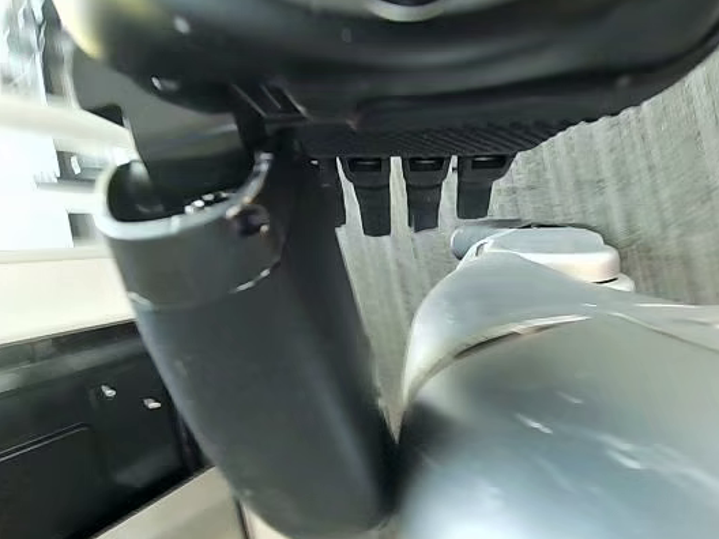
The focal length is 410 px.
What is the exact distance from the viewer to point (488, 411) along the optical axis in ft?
0.29

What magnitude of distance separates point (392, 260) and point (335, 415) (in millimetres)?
617

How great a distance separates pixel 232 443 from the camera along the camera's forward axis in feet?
0.25

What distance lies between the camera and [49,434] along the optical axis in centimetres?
50.8

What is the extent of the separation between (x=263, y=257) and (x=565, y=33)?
1.87 inches

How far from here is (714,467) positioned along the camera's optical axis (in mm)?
63

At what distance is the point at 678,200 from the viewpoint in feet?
1.61

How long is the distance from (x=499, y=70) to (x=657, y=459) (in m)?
0.07

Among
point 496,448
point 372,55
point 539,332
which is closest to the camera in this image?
point 372,55

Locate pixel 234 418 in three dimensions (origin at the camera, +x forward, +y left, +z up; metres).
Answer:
(0.072, 0.021, -0.026)

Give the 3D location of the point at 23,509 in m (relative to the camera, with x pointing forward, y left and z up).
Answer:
(0.481, 0.379, -0.271)

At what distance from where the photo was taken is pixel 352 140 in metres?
0.08

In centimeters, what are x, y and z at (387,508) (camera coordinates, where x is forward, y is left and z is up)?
(9.0, -0.6, -5.2)

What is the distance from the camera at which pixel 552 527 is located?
64mm

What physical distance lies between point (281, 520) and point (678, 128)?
613 mm

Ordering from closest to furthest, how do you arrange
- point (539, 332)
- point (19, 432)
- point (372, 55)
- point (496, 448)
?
point (372, 55) → point (496, 448) → point (539, 332) → point (19, 432)

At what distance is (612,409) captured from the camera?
0.267ft

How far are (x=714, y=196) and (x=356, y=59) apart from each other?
604mm

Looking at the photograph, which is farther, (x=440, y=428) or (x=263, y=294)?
(x=440, y=428)

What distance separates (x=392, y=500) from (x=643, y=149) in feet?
1.90

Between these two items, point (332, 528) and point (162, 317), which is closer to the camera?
point (162, 317)

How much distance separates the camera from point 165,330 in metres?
0.06
